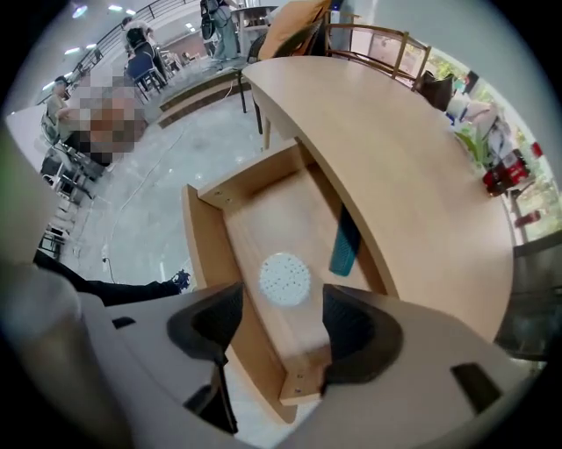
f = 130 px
What depth would a depth sensor at the camera report for the spot at pixel column 271, row 108?
About 19.6 centimeters.
How far back from the lens is the spot at pixel column 331, row 197?
About 21.8 centimeters.
Estimate depth: the spot at pixel column 223, row 338.
About 6.1 centimeters.
